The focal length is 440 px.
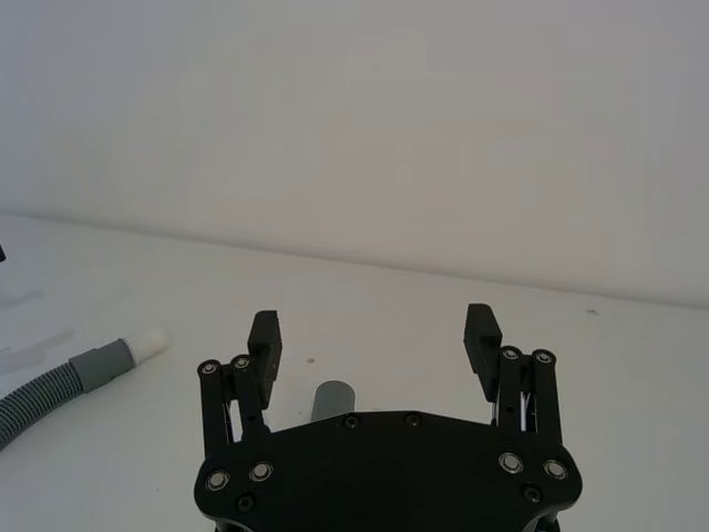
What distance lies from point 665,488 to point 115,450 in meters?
0.35

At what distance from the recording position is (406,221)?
0.45m

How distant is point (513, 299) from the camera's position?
439 millimetres

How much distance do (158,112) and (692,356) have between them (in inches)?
21.62

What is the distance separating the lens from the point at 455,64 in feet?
1.18

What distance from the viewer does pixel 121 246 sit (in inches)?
19.23

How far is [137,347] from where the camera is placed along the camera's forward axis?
33.3cm

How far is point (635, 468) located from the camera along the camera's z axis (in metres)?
0.28

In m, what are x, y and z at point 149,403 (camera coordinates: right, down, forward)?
(-0.149, 0.099, 0.310)

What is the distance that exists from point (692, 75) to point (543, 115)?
10.7 cm

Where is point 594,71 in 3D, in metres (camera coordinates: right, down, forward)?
(0.189, -0.155, 0.343)

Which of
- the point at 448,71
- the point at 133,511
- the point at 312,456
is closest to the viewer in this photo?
the point at 312,456

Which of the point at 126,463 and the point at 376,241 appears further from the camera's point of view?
the point at 376,241

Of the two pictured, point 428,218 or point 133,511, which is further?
point 428,218

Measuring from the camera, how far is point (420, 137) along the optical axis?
1.314ft

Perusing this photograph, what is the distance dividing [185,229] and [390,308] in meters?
0.26

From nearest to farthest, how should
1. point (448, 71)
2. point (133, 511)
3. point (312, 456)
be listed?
point (312, 456) → point (133, 511) → point (448, 71)

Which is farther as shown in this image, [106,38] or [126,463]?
[106,38]

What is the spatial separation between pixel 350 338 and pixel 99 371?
0.19m

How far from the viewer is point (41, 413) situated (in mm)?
287

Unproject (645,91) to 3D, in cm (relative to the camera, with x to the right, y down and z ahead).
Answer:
(23.0, -13.9, 34.3)

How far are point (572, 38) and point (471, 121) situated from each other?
96 mm

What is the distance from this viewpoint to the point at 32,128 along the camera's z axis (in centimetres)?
47.4
